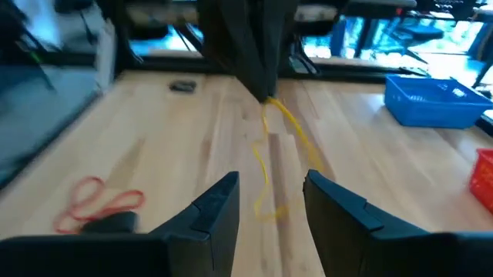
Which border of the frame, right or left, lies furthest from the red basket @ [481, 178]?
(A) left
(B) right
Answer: A
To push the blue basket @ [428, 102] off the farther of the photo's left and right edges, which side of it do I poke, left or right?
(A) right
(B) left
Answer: A
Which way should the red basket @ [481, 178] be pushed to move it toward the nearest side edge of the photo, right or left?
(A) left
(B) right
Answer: B
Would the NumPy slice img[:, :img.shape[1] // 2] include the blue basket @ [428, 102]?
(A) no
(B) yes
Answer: A
